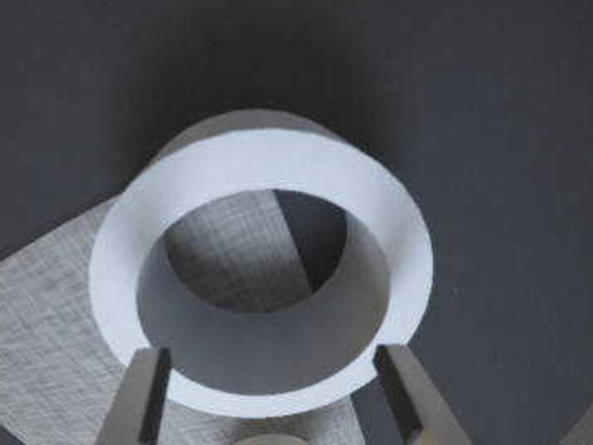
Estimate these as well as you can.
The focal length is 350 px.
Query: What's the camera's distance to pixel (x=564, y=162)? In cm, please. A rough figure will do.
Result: The camera is 15 centimetres from pixel (x=564, y=162).
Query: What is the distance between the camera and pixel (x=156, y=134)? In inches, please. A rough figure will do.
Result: Roughly 5 inches from the viewpoint.
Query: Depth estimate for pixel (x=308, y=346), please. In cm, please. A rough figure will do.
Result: Somewhere near 13 centimetres.
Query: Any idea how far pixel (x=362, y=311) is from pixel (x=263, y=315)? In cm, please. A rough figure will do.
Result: About 5 centimetres, straight-line.
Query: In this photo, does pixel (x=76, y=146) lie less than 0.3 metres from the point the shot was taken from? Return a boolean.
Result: True
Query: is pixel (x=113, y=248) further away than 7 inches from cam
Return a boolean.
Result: False
